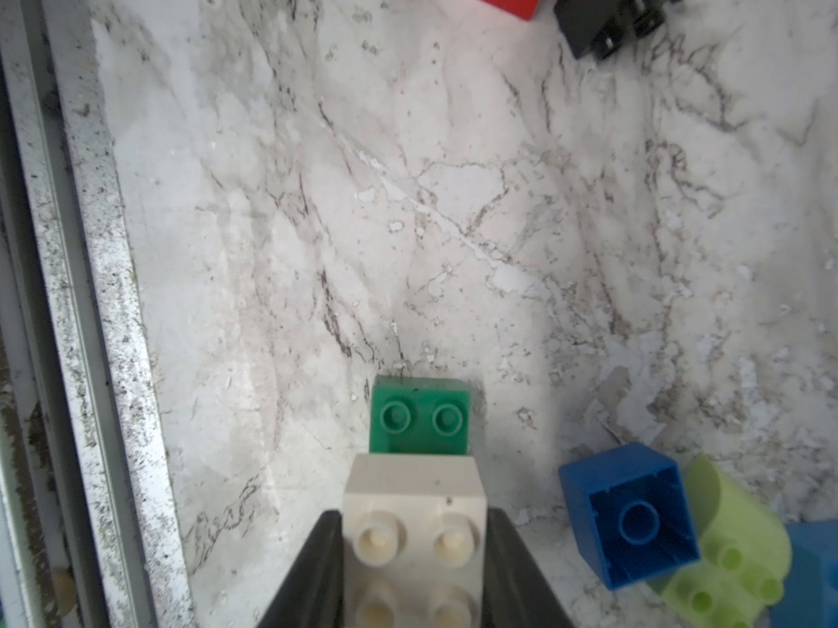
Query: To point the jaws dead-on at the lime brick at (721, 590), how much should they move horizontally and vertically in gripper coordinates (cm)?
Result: 10.4 cm to the right, 4.0 cm down.
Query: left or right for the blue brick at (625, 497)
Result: Right.
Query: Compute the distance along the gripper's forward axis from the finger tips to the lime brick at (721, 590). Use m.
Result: Around 0.011 m.
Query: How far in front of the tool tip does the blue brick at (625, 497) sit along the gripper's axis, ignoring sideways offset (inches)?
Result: Around 1.0 in.
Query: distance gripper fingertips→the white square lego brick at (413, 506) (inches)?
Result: Around 0.8 in.
